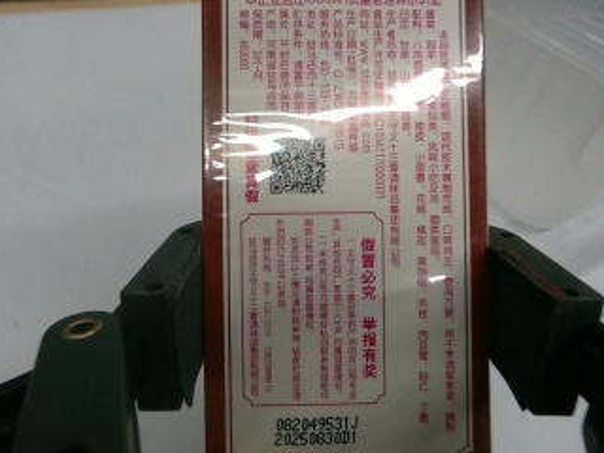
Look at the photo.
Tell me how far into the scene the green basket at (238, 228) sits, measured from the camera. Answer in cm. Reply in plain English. No green basket in view, so I can't say.
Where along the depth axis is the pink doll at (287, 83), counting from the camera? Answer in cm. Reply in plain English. I don't see a pink doll.
